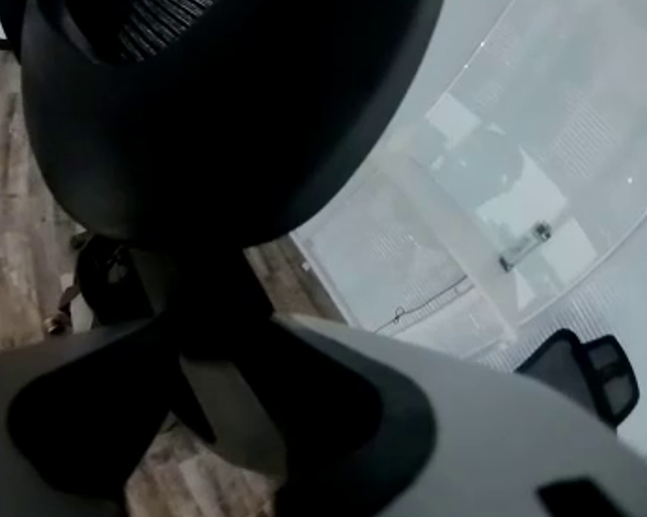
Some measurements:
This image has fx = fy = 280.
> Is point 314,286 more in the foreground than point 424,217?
no
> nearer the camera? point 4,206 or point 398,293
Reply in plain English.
Point 4,206, it seems.
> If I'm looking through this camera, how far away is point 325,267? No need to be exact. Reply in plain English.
Looks like 170 cm.
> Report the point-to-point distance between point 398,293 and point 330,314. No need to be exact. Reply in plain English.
43 cm
